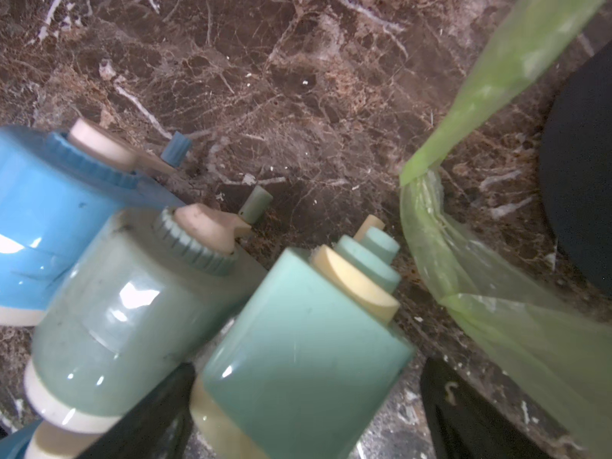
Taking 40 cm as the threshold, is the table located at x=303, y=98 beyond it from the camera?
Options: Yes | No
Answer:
No
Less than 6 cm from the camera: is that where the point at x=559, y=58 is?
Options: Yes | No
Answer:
No
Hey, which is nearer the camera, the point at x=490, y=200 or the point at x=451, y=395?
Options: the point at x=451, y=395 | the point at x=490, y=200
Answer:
the point at x=451, y=395
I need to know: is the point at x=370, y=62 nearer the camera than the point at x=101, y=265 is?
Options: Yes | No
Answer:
No
